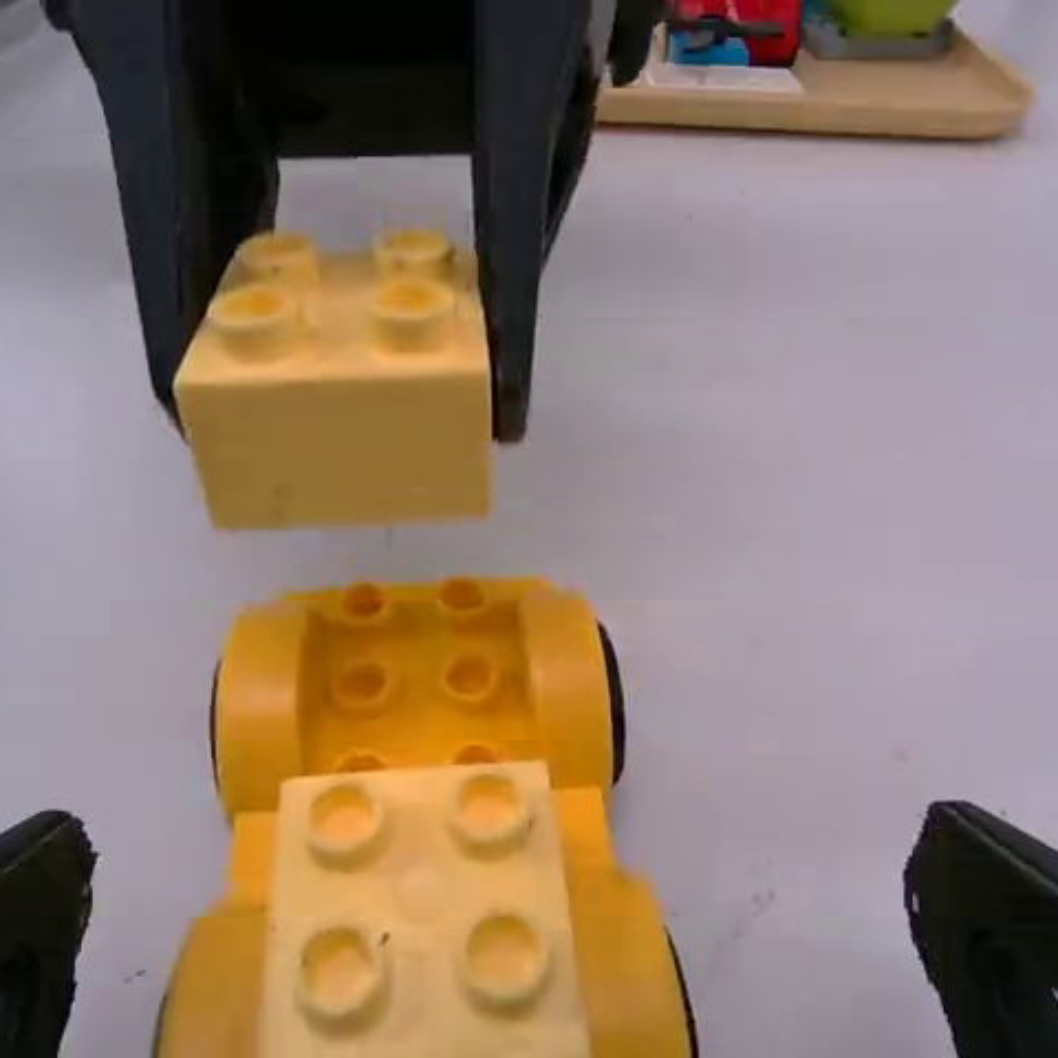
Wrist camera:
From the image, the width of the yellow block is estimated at 3.1 centimetres.
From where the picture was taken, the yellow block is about 9.1 centimetres away.
